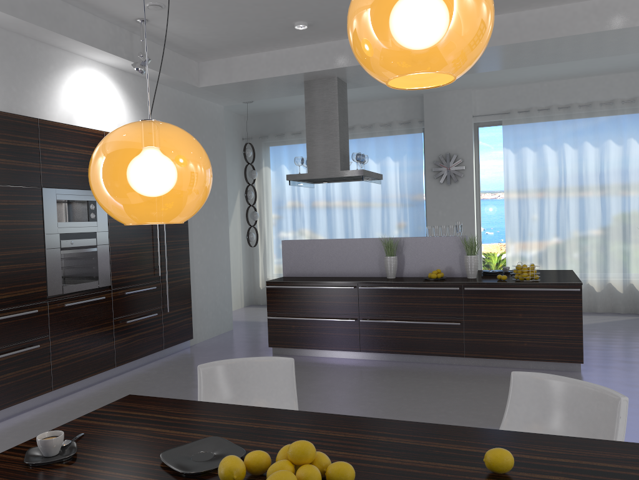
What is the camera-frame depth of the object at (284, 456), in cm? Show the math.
Opposite edges: (278, 453), (300, 465)
Physical size parallel to the image plane ~ 7.6 cm
Size in the image = sqrt((300 - 278)**2 + (465 - 453)**2) = 25 px
Focal length ~ 550 px
Distance from the camera = focal length * physical size / size in the image = 550 * 7.6 / 25 = 167.2 cm
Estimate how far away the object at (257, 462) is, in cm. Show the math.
Opposite edges: (243, 462), (271, 462)
Physical size parallel to the image plane ~ 8.1 cm
Size in the image = 271 - 243 = 28 px
Distance from the camera = focal length * physical size / size in the image = 550 * 8.1 / 28 = 159.1 cm
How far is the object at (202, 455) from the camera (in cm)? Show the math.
Opposite edges: (169, 466), (237, 445)
Physical size parallel to the image plane ~ 22.5 cm
Size in the image = sqrt((237 - 169)**2 + (466 - 445)**2) = 71 px
Distance from the camera = focal length * physical size / size in the image = 550 * 22.5 / 71 = 174.3 cm
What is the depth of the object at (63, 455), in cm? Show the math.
Opposite edges: (24, 458), (77, 450)
Physical size parallel to the image plane ~ 17.3 cm
Size in the image = sqrt((77 - 24)**2 + (458 - 450)**2) = 54 px
Distance from the camera = focal length * physical size / size in the image = 550 * 17.3 / 54 = 176.2 cm
